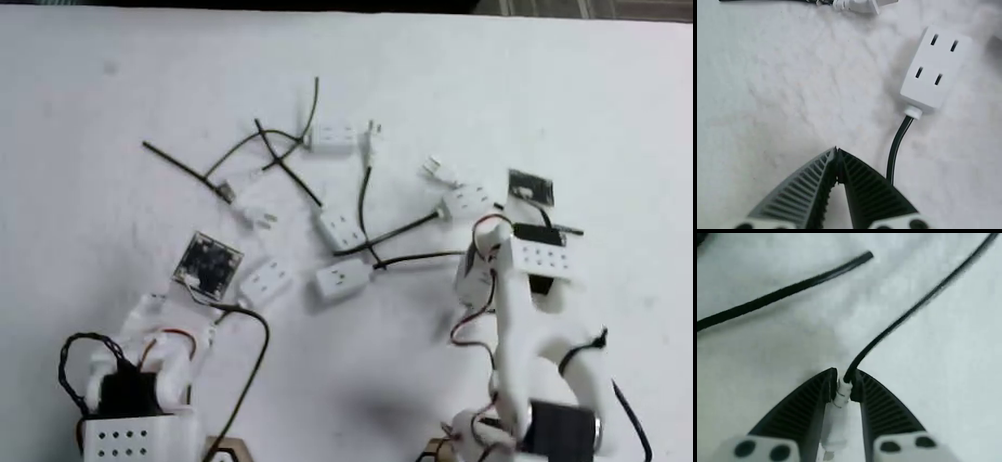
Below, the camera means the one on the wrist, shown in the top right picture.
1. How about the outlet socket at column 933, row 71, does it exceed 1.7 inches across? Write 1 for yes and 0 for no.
0
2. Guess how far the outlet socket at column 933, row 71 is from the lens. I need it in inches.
4.7 inches
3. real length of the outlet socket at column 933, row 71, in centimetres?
4.3 centimetres
